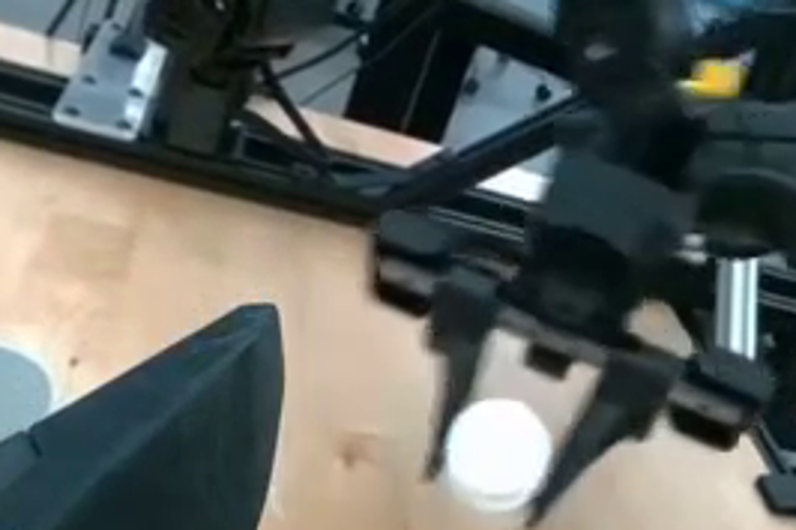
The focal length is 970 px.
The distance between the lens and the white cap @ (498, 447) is 37.5 centimetres.
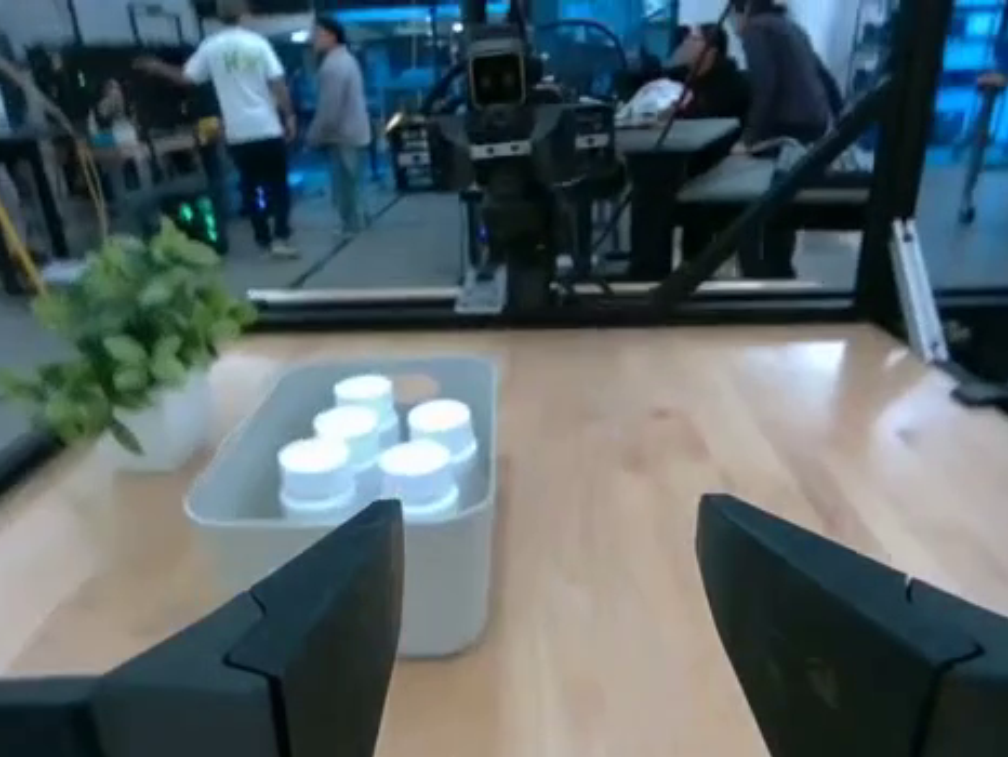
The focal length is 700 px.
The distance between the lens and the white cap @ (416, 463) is 34.9 centimetres.
